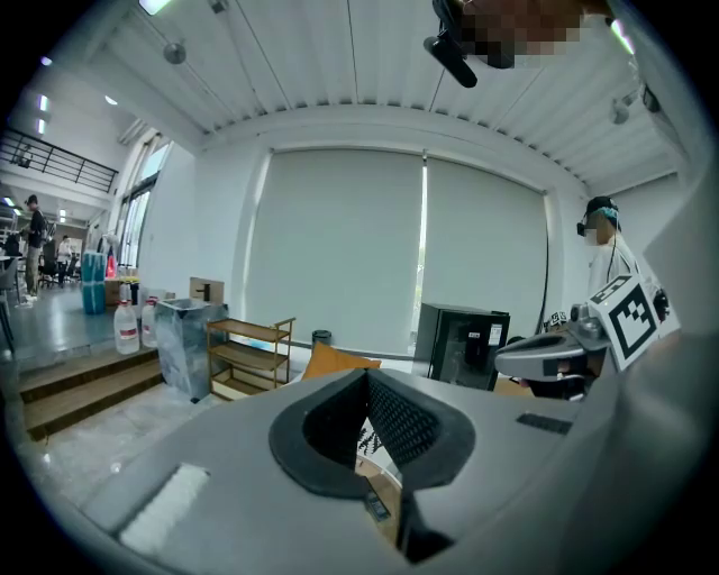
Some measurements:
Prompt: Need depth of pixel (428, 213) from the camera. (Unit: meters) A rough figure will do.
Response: 1.47 m

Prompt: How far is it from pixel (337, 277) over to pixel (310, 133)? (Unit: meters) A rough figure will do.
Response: 1.53 m

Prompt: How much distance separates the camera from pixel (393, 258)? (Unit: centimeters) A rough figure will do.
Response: 150 cm

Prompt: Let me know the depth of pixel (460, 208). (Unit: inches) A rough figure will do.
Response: 57 in

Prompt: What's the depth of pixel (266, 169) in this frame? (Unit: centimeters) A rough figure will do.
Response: 152 cm

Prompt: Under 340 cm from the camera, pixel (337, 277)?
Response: Yes

